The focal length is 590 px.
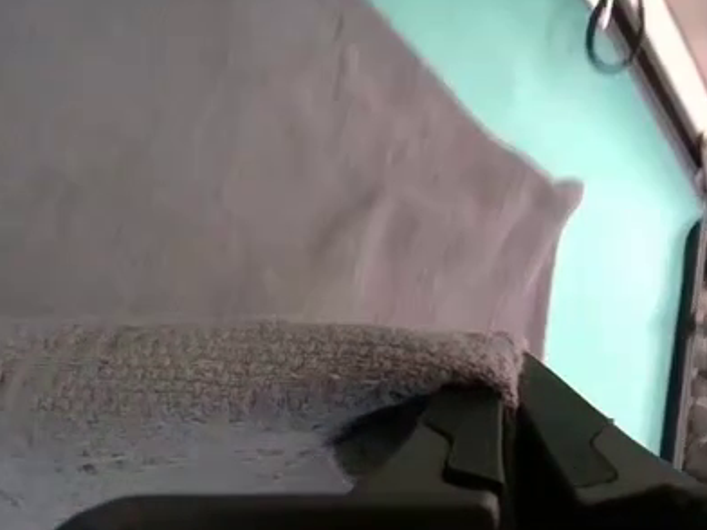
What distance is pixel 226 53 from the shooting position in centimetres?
27.1

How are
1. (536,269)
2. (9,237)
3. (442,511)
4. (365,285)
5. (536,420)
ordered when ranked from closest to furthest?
(442,511)
(536,420)
(9,237)
(365,285)
(536,269)

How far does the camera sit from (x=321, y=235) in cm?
30.2

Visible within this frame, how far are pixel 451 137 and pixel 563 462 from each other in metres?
0.35

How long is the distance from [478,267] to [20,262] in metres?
0.27

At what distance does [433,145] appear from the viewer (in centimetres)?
37.4

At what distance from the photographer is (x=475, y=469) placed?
2.41 inches

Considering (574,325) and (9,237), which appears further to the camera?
(574,325)

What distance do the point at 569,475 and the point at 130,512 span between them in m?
0.04

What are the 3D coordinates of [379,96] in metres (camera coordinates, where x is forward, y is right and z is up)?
(0.342, 0.017, 0.098)

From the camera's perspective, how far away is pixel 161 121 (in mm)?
247

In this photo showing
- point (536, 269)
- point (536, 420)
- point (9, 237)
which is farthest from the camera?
point (536, 269)

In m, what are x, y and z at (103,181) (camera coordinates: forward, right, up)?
(0.229, -0.091, 0.031)

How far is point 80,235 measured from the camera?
220mm

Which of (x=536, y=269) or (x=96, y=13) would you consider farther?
(x=536, y=269)

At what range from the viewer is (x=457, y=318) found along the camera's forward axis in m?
0.37

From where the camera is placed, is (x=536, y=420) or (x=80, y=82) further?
(x=80, y=82)

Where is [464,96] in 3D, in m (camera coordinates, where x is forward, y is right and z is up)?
(0.396, 0.078, 0.116)

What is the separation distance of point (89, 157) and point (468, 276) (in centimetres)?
23.7

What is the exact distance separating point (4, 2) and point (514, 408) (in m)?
0.22

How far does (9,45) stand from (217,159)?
0.08 meters

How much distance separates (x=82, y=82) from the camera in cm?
22.8

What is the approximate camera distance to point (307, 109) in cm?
30.4
